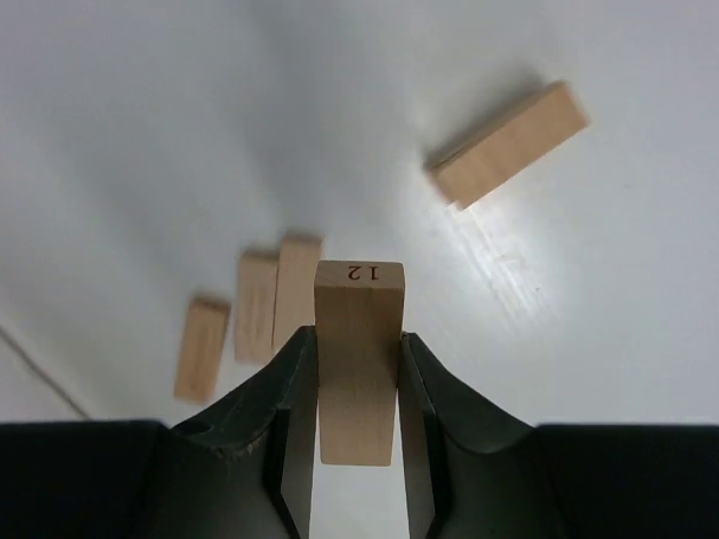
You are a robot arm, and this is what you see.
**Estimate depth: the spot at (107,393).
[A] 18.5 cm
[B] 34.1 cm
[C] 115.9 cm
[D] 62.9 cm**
B

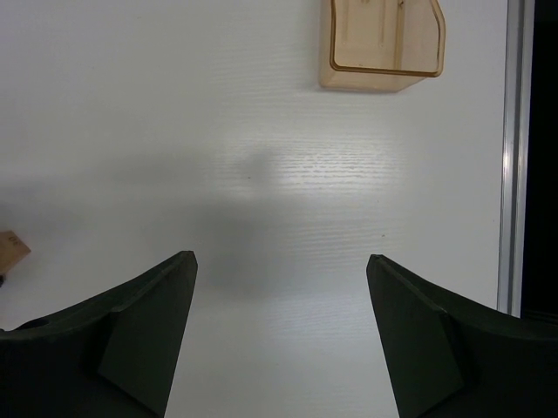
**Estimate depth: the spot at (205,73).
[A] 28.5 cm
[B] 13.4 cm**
A

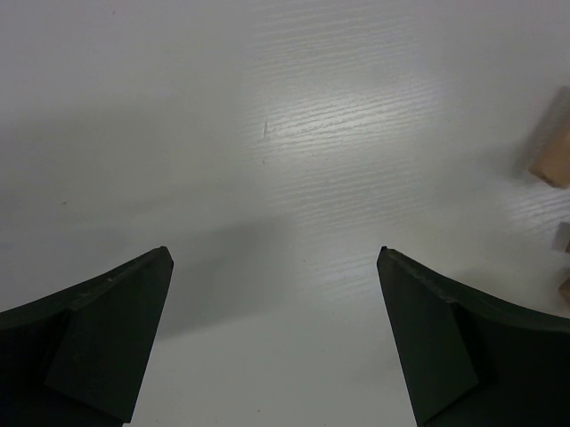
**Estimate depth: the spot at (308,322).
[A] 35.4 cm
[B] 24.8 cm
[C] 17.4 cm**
B

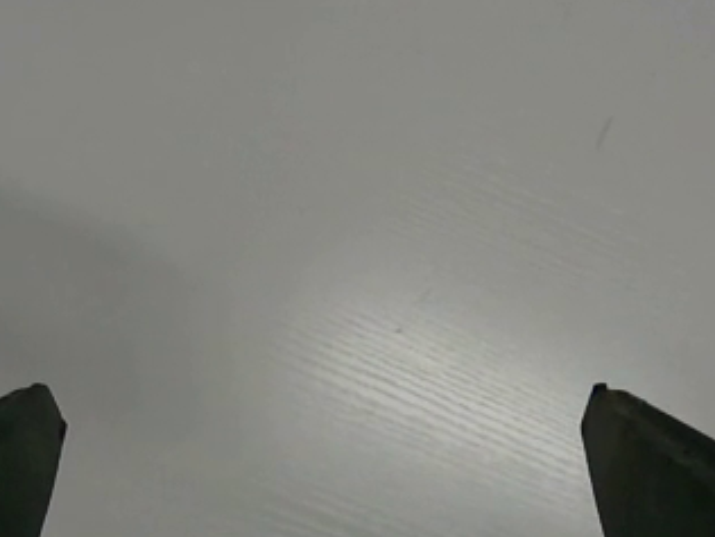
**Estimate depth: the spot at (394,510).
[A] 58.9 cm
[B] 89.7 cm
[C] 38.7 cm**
C

